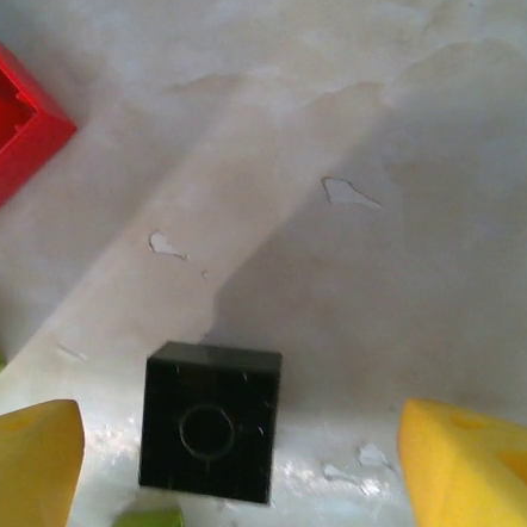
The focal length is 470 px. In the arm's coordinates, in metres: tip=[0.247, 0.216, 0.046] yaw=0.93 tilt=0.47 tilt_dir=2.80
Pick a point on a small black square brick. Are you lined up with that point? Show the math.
Small black square brick: at (211, 420)
Going straight down, the gripper lands at: (251, 398)
Gap right in the picture: about -0.010 m
Gap up in the picture: about -0.006 m
Picture right, in the arm's axes = (cos(yaw), sin(yaw)) = (cos(0.93), sin(0.93)) = (0.598, 0.802)
Picture up, in the arm's axes = (-sin(yaw), cos(yaw)) = (-0.802, 0.598)
Move = gap right * picture right + gap up * picture up = -0.010 * (0.598, 0.802) + (-0.006) * (-0.802, 0.598) = (-0.001, -0.012) m
Target = tip + move = (0.247, 0.216) + (-0.001, -0.012) = (0.246, 0.204) m
Distance to move = sqrt((-0.001)^2 + (-0.012)^2) = 0.012 m
Lined up (within 0.02 m)? 0.012 < 0.02, so yes
